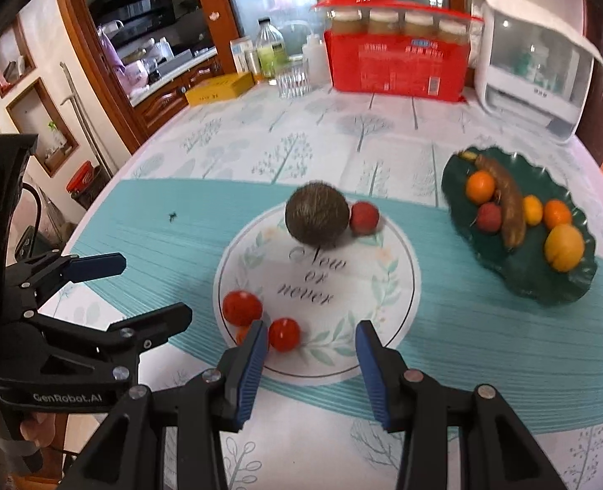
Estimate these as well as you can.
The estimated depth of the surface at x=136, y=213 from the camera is 0.362 metres.
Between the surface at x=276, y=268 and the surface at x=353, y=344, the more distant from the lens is the surface at x=276, y=268.
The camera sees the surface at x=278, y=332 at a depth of 0.192 metres.
